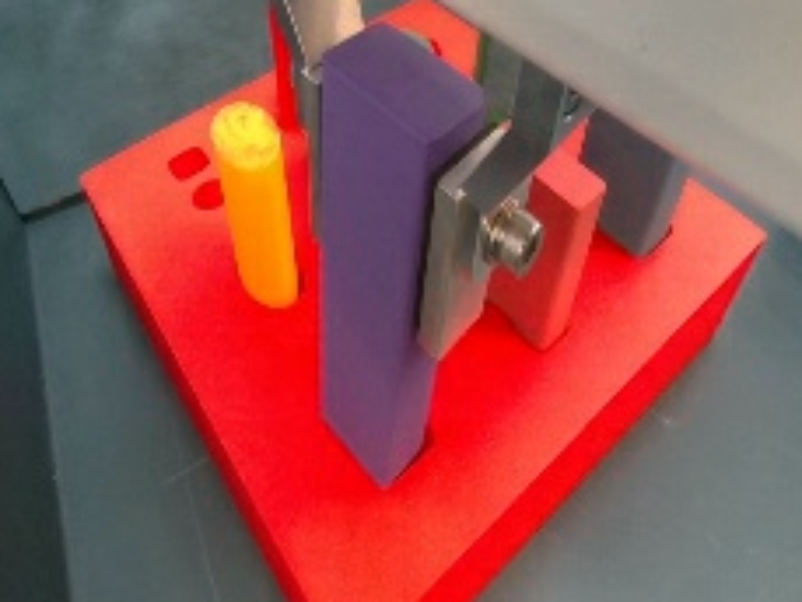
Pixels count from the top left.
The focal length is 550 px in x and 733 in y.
For this image, determine the depth of the orange peg seen at (253, 208). I need it in inches.
7.8 in

Ignore everything else; how wide is the orange peg seen at (253, 208) in inches?
1.0 in

Give me the direct distance from the orange peg seen at (253, 208) to the board seen at (516, 505). I need it in inches.
4.8 in

